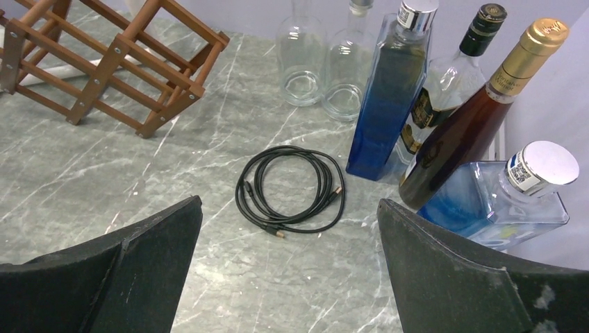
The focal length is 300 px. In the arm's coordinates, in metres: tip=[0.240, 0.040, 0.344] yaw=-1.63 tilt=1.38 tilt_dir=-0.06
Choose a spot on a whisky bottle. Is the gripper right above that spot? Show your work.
Whisky bottle: at (455, 80)
Spot straight below the gripper: (304, 290)
Gap right in the image ≈ 0.197 m
Gap up in the image ≈ 0.224 m
Image right, in the arm's axes = (cos(yaw), sin(yaw)) = (cos(-1.63), sin(-1.63)) = (-0.059, -0.998)
Image up, in the arm's axes = (-sin(yaw), cos(yaw)) = (0.998, -0.059)
Move = gap right × image right + gap up × image up = 0.197 × (-0.059, -0.998) + 0.224 × (0.998, -0.059) = (0.212, -0.210) m
Target = tip + move = (0.240, 0.040) + (0.212, -0.210) = (0.452, -0.170) m
Distance to move = √(0.212² + (-0.210)²) = 0.298 m
Lined up (within 0.02 m)? 0.298 ≥ 0.02, so no
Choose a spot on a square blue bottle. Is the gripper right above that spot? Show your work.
Square blue bottle: at (496, 204)
Spot straight below the gripper: (304, 290)
Gap right in the image ≈ 0.145 m
Gap up in the image ≈ 0.025 m
Image right, in the arm's axes = (cos(yaw), sin(yaw)) = (cos(-1.63), sin(-1.63)) = (-0.059, -0.998)
Image up, in the arm's axes = (-sin(yaw), cos(yaw)) = (0.998, -0.059)
Move = gap right × image right + gap up × image up = 0.145 × (-0.059, -0.998) + 0.025 × (0.998, -0.059) = (0.016, -0.146) m
Target = tip + move = (0.240, 0.040) + (0.016, -0.146) = (0.256, -0.106) m
Distance to move = √(0.016² + (-0.146)²) = 0.147 m
Lined up (within 0.02 m)? 0.147 ≥ 0.02, so no
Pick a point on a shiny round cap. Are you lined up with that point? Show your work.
Shiny round cap: at (410, 14)
Spot straight below the gripper: (304, 290)
Gap right in the image ≈ 0.106 m
Gap up in the image ≈ 0.202 m
Image right, in the arm's axes = (cos(yaw), sin(yaw)) = (cos(-1.63), sin(-1.63)) = (-0.059, -0.998)
Image up, in the arm's axes = (-sin(yaw), cos(yaw)) = (0.998, -0.059)
Move = gap right × image right + gap up × image up = 0.106 × (-0.059, -0.998) + 0.202 × (0.998, -0.059) = (0.195, -0.118) m
Target = tip + move = (0.240, 0.040) + (0.195, -0.118) = (0.435, -0.078) m
Distance to move = √(0.195² + (-0.118)²) = 0.228 m
Lined up (within 0.02 m)? 0.228 ≥ 0.02, so no
